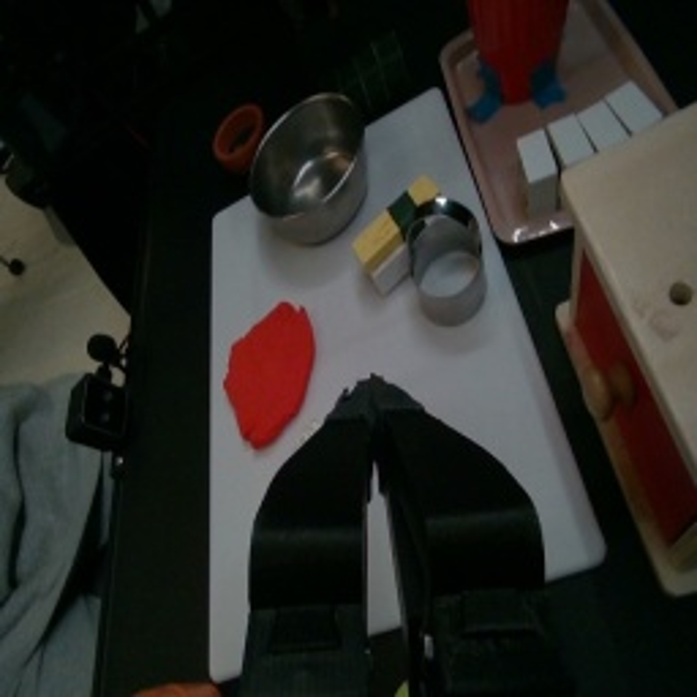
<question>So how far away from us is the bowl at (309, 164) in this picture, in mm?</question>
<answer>The bowl at (309, 164) appears at a camera distance of 443 mm.</answer>
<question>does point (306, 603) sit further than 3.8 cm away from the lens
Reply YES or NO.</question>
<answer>YES</answer>
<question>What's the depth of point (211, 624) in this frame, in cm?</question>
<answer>The z-distance from the camera to point (211, 624) is 31.3 cm.</answer>
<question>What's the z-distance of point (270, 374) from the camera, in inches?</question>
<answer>The camera is separated from point (270, 374) by 14.2 in.</answer>
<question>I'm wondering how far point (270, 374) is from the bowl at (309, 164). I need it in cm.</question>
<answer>As the crow flies, the bowl at (309, 164) to point (270, 374) is 18.0 cm.</answer>
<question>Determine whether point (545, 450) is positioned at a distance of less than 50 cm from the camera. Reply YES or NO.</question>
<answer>YES</answer>
